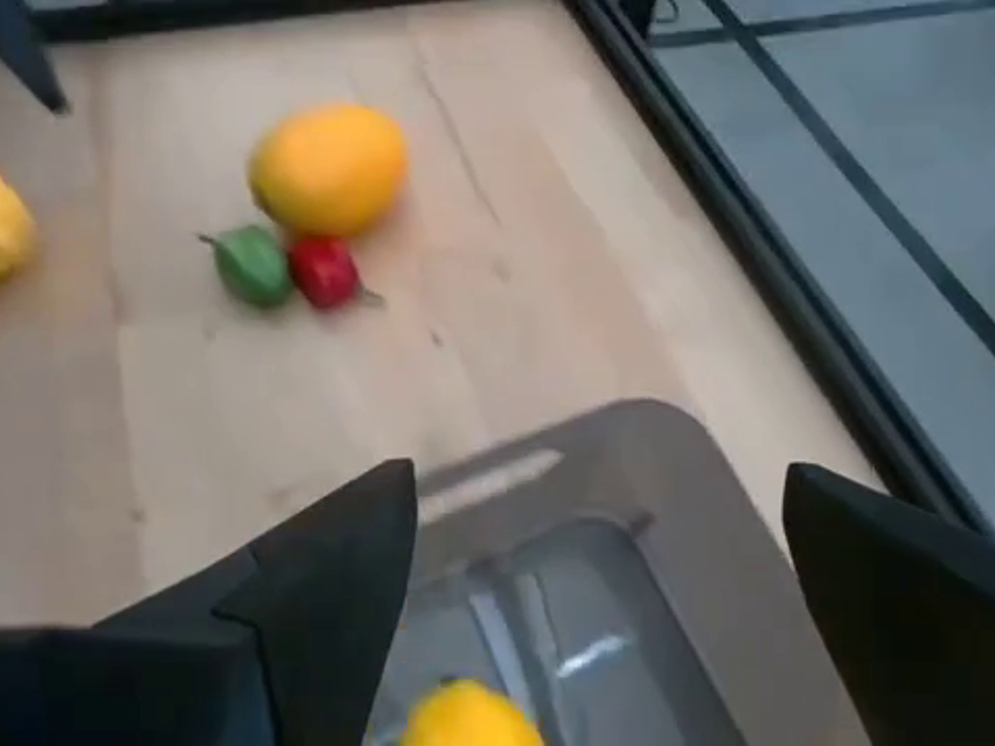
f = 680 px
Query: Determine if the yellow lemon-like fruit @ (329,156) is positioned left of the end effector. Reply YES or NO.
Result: YES
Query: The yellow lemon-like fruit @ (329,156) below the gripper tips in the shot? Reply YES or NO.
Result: NO
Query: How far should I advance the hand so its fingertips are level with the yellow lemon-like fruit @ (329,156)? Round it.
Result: 22cm
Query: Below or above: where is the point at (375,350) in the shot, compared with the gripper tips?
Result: above
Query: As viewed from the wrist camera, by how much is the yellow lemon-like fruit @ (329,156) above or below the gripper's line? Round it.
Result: up 4cm
